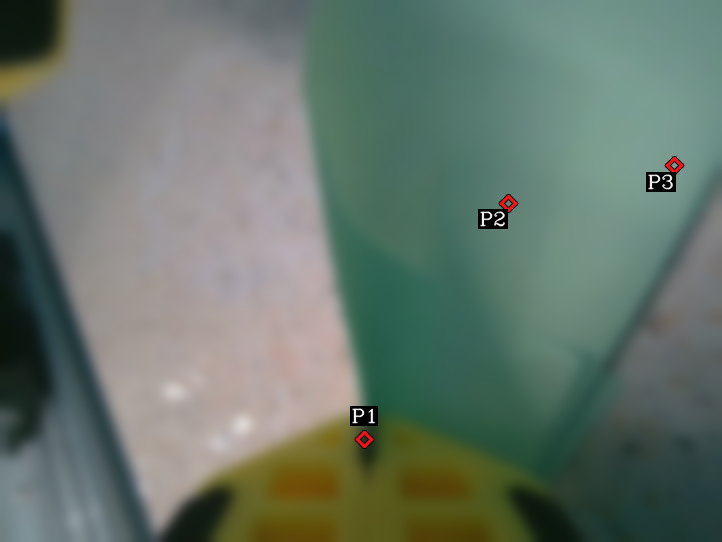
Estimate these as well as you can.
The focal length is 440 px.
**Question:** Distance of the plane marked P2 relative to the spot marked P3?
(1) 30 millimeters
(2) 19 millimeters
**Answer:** 1

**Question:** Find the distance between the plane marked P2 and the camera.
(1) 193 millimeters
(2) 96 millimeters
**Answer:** 2

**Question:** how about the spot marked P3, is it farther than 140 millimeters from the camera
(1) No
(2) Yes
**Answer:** 1

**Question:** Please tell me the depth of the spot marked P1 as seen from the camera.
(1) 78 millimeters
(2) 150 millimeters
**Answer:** 1

